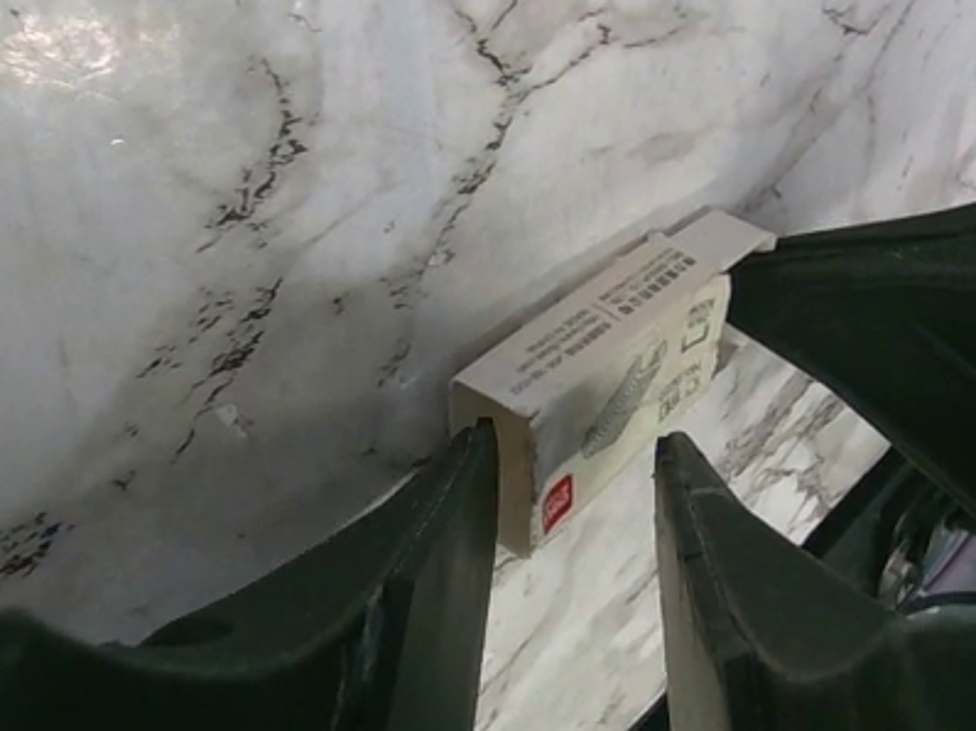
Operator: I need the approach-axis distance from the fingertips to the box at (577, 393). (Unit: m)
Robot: 0.006 meters
